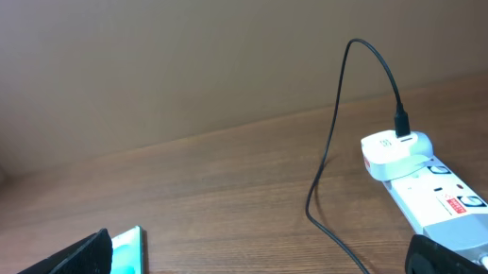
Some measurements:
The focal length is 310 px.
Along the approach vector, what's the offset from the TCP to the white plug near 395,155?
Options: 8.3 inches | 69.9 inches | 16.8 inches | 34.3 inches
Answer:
8.3 inches
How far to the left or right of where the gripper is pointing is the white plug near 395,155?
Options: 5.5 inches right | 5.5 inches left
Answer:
5.5 inches right
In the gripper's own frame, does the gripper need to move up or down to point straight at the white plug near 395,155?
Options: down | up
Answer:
down
